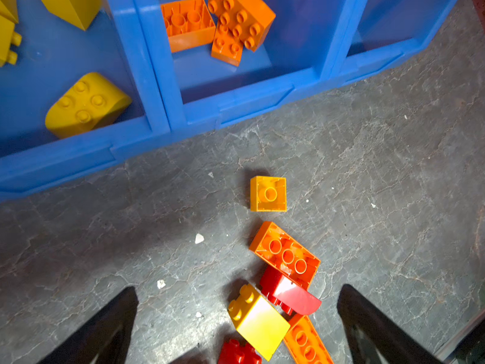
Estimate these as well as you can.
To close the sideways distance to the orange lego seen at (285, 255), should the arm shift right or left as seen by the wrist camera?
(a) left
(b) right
b
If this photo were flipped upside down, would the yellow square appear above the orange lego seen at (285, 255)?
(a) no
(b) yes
a
